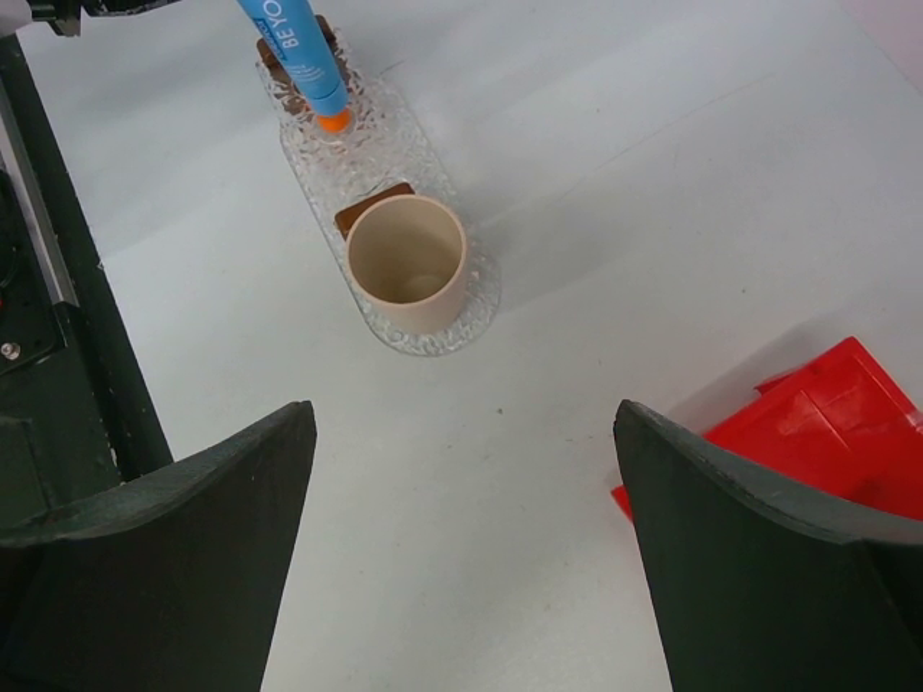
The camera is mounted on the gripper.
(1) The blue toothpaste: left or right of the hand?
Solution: Left
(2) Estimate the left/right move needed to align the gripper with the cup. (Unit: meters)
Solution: Left 0.042 meters
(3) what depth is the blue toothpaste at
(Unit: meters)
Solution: Roughly 0.325 meters
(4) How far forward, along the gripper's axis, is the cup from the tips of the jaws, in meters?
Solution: Roughly 0.241 meters
